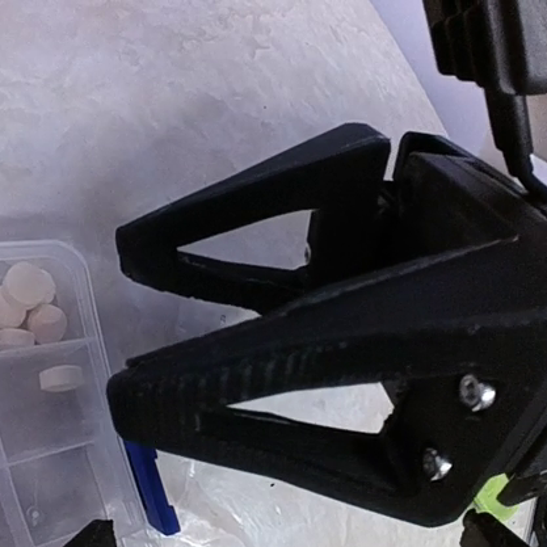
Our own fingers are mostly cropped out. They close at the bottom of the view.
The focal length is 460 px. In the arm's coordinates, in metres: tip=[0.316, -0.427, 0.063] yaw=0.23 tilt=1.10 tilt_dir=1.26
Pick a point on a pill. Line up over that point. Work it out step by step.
Pill: at (49, 320)
Going straight down, the gripper lands at: (164, 533)
Error right in the image ≈ -0.044 m
Error up in the image ≈ 0.059 m
Image right, in the arm's axes = (cos(yaw), sin(yaw)) = (cos(0.23), sin(0.23)) = (0.974, 0.228)
Image up, in the arm's axes = (-sin(yaw), cos(yaw)) = (-0.228, 0.974)
Move = error right × image right + error up × image up = -0.044 × (0.974, 0.228) + 0.059 × (-0.228, 0.974) = (-0.056, 0.047) m
Target = tip + move = (0.316, -0.427) + (-0.056, 0.047) = (0.260, -0.380) m
Distance to move = √((-0.056)² + 0.047²) = 0.073 m
Lined up already (within 0.02 m)? 0.073 ≥ 0.02, so no
